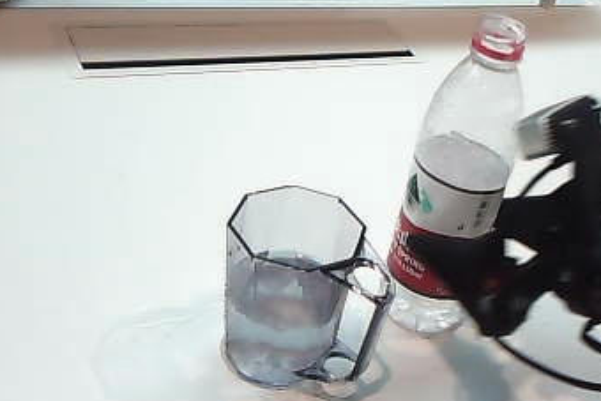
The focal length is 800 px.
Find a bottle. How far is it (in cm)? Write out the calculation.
Position in the image: (464, 158)
Opposite edges: (413, 159), (504, 188)
Apparent size = sqrt((504 - 413)**2 + (188 - 159)**2) = 96 px
Physical size ~ 6.0 cm
Depth = focal length * physical size / apparent size = 800 * 6.0 / 96 = 50.0 cm
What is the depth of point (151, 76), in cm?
80.2
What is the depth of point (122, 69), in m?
0.80
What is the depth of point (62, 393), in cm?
46.8
